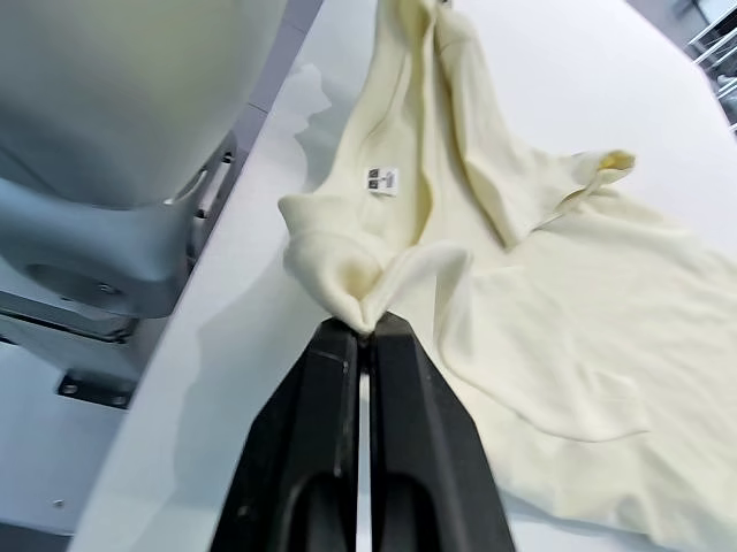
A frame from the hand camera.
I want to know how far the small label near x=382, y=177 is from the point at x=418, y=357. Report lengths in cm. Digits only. 11.8
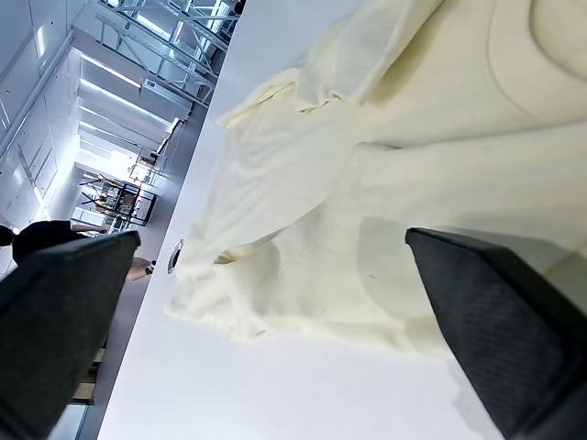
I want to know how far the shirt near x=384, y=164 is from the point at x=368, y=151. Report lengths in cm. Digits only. 1.8
